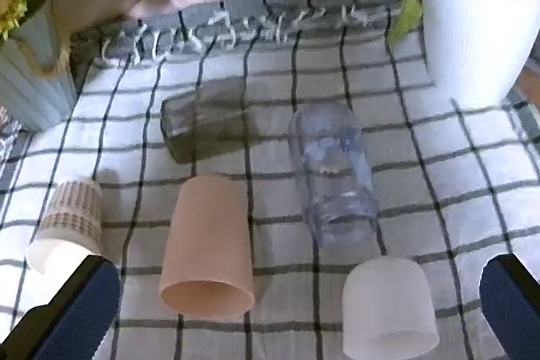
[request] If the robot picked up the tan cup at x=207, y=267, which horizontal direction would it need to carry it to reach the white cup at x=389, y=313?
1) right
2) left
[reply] 1)
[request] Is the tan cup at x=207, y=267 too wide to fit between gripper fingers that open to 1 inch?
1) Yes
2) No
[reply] 1)
